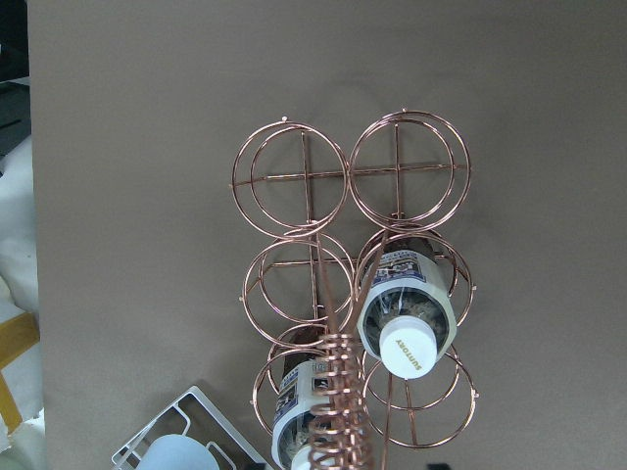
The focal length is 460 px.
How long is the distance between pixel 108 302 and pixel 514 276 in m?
0.421

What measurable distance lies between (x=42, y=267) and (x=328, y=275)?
0.310 m

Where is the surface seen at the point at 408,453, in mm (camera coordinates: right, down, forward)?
(100, 231, 486)

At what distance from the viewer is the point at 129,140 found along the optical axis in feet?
1.509

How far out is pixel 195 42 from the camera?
43.7cm

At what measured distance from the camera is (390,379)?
0.461 m

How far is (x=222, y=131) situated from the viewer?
449 mm

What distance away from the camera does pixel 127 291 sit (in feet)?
1.599

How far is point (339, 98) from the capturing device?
432 mm

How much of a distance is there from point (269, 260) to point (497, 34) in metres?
0.300

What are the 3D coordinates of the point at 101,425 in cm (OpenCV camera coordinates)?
(-24.2, 21.4, 51.8)

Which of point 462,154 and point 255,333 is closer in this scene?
point 462,154

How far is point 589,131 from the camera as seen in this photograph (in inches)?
16.32

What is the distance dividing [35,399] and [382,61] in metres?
0.607

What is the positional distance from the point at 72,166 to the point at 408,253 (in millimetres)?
353

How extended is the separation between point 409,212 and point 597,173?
17.3 centimetres

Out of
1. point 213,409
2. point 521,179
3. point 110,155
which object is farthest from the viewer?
point 213,409

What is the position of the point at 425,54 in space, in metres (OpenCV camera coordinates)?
(0.102, -0.168, 0.418)

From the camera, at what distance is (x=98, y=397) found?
0.513 meters

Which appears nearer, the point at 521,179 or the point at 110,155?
the point at 521,179

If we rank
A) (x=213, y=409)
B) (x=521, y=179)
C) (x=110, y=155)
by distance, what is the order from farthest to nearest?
(x=213, y=409) → (x=110, y=155) → (x=521, y=179)

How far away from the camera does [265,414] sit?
1.625 ft

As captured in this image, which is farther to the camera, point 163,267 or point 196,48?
point 163,267
